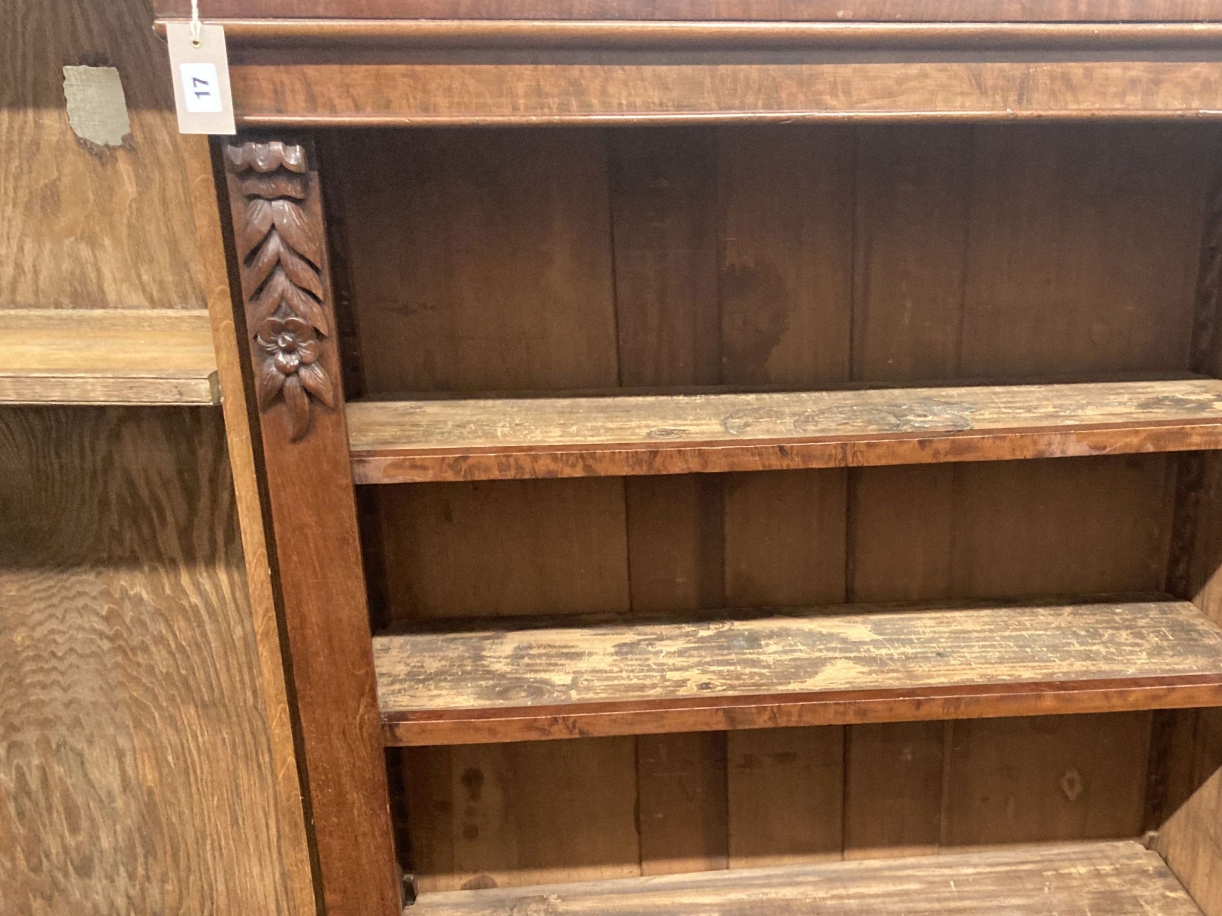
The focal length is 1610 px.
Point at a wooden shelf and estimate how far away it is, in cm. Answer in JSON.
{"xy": [801, 430], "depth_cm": 149.3}
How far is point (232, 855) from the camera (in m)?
1.825
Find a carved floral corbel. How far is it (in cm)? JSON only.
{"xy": [281, 278], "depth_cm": 133.0}
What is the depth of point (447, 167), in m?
1.562
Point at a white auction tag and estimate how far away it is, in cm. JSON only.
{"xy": [200, 79], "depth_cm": 127.3}
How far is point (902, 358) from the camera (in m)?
1.680
